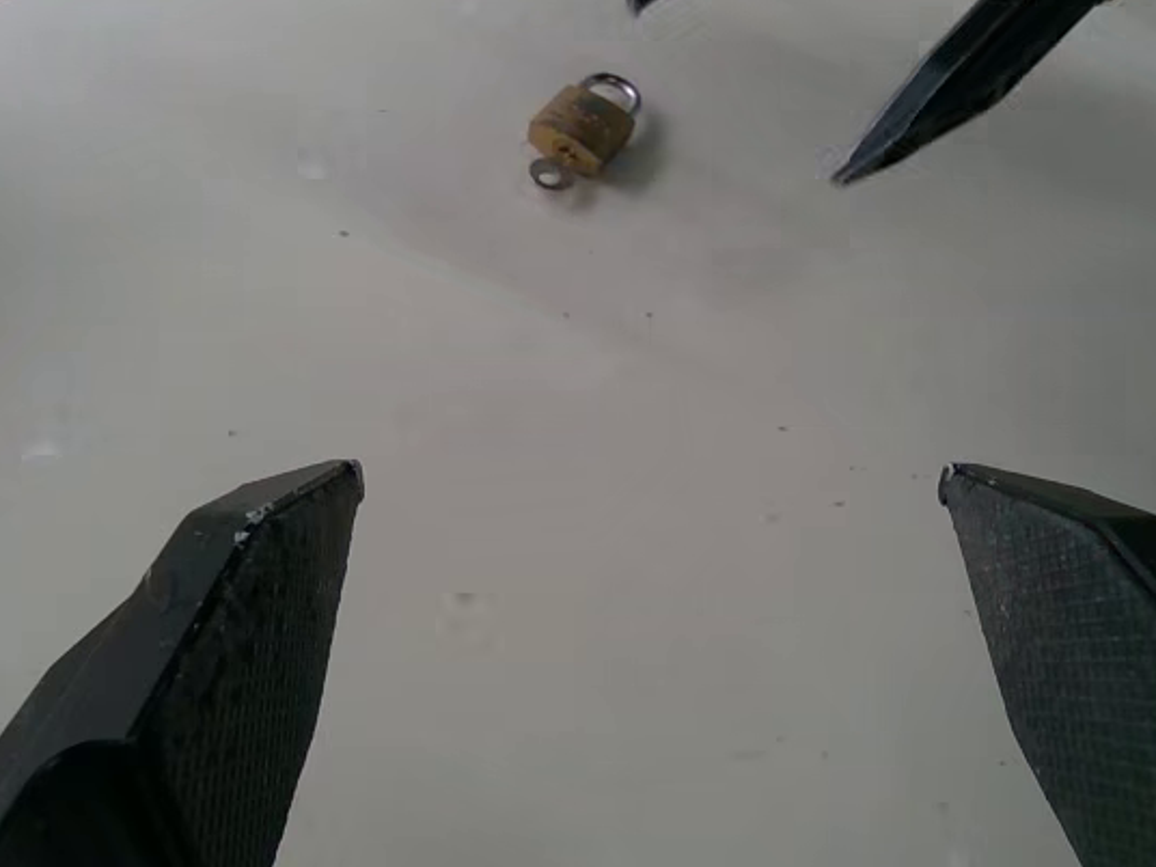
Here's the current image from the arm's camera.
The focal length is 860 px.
To grasp the padlock at x=581, y=124, the gripper must open about 23mm.
